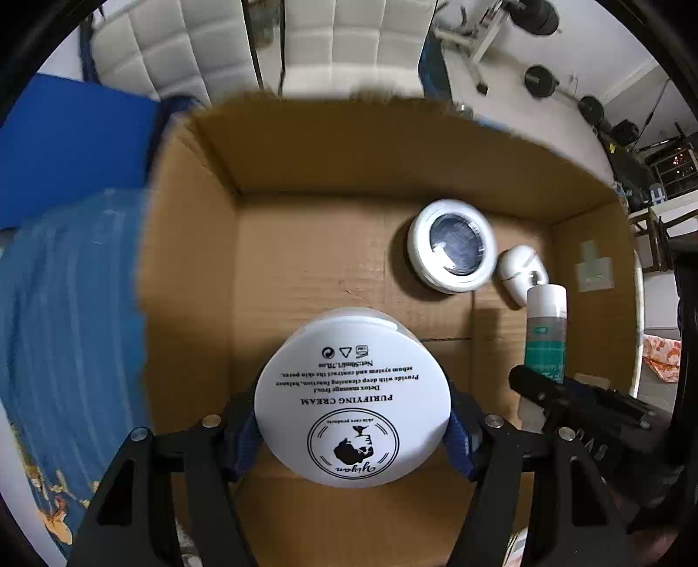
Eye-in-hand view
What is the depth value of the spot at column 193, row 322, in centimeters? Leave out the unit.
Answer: 13.5
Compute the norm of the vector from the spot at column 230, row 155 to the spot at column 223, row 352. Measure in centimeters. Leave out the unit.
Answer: 13.7
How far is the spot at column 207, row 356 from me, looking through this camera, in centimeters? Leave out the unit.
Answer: 15.1
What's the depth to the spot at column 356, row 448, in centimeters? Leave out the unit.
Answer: 8.1
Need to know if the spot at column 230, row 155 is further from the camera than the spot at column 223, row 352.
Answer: nope
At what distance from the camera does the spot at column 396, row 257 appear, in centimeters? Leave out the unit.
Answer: 21.4
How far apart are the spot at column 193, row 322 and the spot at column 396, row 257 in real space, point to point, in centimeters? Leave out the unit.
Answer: 15.7
